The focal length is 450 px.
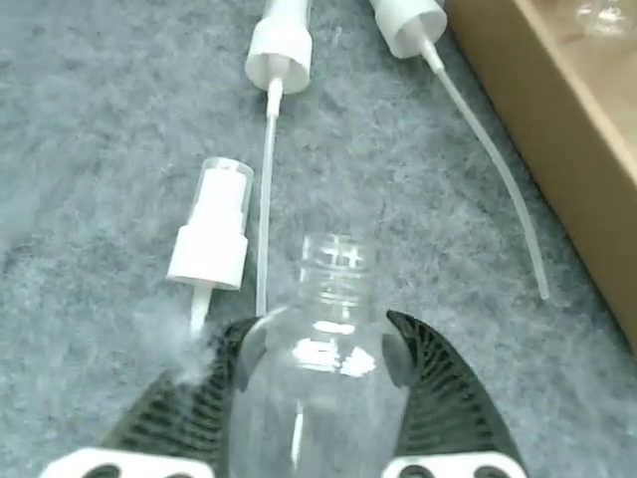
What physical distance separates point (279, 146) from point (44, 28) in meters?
0.107

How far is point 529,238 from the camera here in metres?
0.160

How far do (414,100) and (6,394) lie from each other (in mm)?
174

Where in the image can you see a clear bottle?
(328,299)

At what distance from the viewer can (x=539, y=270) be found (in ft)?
0.514

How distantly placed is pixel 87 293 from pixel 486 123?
157 millimetres

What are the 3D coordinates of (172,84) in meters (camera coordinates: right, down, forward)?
(-0.061, -0.060, 0.173)

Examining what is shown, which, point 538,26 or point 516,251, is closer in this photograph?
point 538,26

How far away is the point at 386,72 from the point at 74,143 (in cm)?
12.1

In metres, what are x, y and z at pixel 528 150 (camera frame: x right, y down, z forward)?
(0.071, -0.032, 0.162)

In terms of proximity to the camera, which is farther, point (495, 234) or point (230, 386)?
point (495, 234)

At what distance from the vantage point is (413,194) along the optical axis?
164mm

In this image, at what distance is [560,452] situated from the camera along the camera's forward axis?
0.143 meters

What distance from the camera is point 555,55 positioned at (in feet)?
0.439

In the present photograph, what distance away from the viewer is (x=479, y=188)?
6.52 inches

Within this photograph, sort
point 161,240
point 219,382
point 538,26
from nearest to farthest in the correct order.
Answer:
point 219,382 → point 538,26 → point 161,240

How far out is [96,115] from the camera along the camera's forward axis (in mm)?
169

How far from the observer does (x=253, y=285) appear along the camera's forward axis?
153 mm
